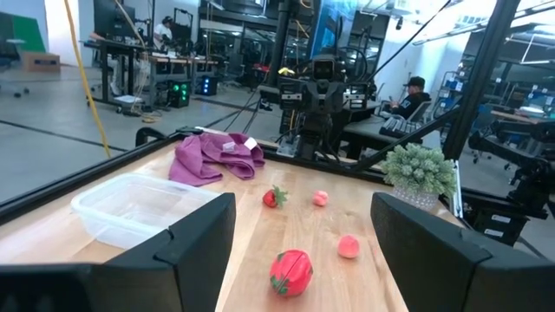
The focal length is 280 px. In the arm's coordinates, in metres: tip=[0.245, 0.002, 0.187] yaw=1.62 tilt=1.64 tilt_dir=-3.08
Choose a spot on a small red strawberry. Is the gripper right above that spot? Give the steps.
Small red strawberry: pixel (274, 198)
Spot straight below the gripper: below the picture
Error right in the picture ≈ 0.010 m
Error up in the picture ≈ 0.377 m
Picture right, in the arm's axes = (cos(yaw), sin(yaw)) = (cos(1.62), sin(1.62)) = (-0.049, 0.999)
Picture up, in the arm's axes = (-sin(yaw), cos(yaw)) = (-0.999, -0.049)
Move = error right × picture right + error up × picture up = 0.010 × (-0.049, 0.999) + 0.377 × (-0.999, -0.049) = (-0.377, -0.008) m
Target = tip + move = (0.245, 0.002) + (-0.377, -0.008) = (-0.132, -0.006) m
Length of the move = √((-0.377)² + (-0.008)²) = 0.377 m
Lined up (within 0.02 m)? 0.377 ≥ 0.02, so no
